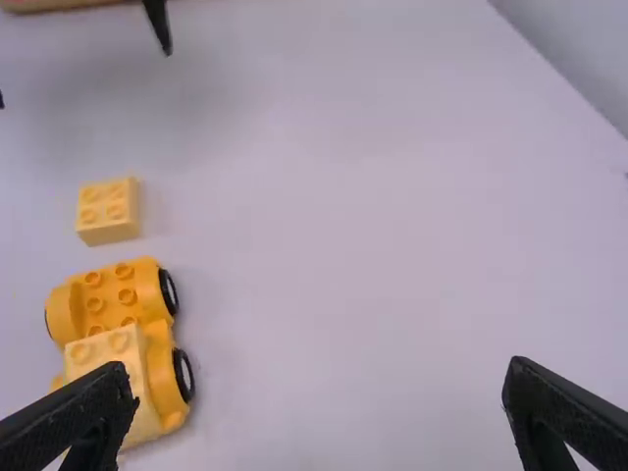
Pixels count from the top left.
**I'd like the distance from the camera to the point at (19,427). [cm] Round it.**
6 cm

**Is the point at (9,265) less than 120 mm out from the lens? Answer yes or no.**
No

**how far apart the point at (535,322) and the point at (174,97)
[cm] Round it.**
32 cm

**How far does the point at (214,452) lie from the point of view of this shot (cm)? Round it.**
19 cm

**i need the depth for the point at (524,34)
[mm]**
419 mm

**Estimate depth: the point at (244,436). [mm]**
193 mm

